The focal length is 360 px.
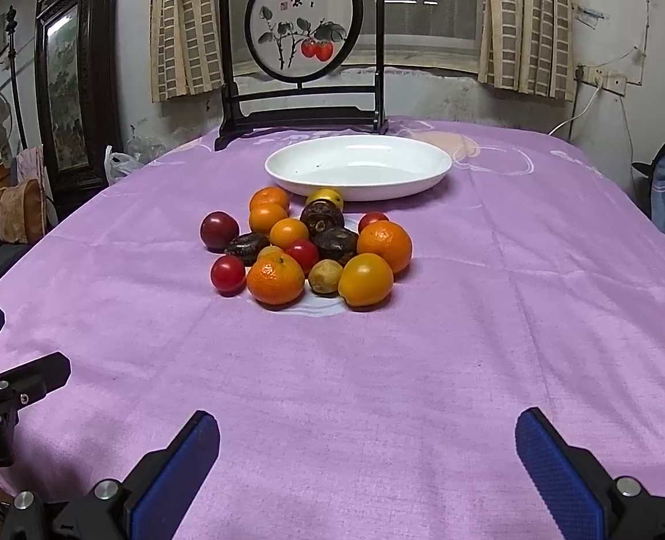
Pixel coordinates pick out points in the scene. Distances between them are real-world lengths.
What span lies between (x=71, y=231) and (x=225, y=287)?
0.360 meters

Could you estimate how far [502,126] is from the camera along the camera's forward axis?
3.746 ft

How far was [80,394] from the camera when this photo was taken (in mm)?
196

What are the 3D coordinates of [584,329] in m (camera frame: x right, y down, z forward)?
(0.186, 0.039, 0.212)

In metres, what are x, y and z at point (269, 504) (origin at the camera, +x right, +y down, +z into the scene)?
(-0.032, 0.107, 0.137)

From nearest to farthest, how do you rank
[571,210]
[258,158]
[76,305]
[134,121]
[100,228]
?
[76,305] < [571,210] < [100,228] < [258,158] < [134,121]

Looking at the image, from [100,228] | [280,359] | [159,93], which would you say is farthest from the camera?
[159,93]

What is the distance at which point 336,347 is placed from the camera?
226 mm

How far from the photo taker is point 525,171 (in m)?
0.490

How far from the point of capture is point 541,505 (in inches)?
4.62

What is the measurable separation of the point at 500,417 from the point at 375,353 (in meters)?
0.087

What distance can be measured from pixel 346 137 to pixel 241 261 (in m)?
0.367

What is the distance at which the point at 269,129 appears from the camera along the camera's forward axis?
78.2 centimetres

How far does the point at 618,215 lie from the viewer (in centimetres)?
37.3

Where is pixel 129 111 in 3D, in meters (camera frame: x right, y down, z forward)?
(-1.032, -0.817, 1.454)

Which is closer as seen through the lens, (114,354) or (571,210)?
(114,354)

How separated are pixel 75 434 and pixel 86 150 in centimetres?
173.3

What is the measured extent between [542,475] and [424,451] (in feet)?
0.293

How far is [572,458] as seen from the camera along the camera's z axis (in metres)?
0.064

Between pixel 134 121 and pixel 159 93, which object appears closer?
pixel 159 93

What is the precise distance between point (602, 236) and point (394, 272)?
0.879 feet

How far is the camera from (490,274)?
27.9cm

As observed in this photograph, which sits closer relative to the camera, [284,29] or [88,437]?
[88,437]
